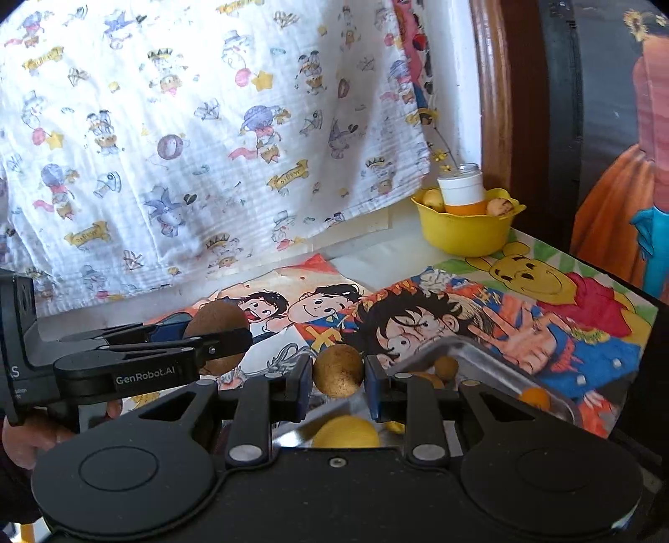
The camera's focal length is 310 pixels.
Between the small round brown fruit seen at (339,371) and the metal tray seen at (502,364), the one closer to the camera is the small round brown fruit.
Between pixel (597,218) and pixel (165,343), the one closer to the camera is pixel (165,343).
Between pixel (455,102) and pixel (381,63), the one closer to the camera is pixel (381,63).
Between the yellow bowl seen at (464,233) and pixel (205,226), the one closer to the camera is pixel (205,226).
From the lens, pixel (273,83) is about 0.354 m away.
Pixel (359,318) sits 0.436 m from the camera.
